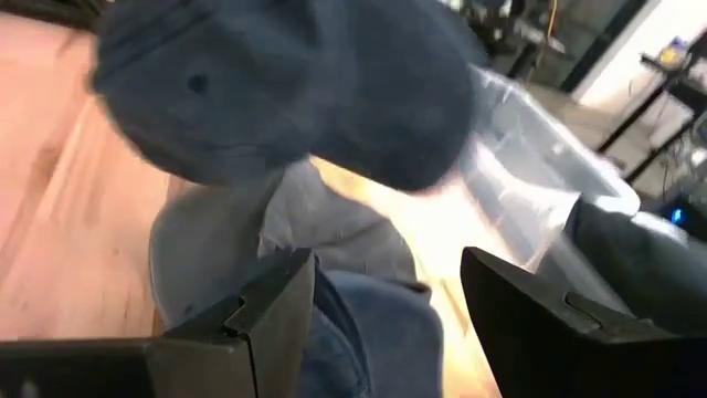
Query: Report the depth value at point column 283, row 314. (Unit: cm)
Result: 7.4 cm
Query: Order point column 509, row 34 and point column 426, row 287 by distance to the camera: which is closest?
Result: point column 426, row 287
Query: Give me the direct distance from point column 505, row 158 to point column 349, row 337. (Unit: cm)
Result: 38.0 cm
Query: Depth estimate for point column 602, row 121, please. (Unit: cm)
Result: 453.0 cm
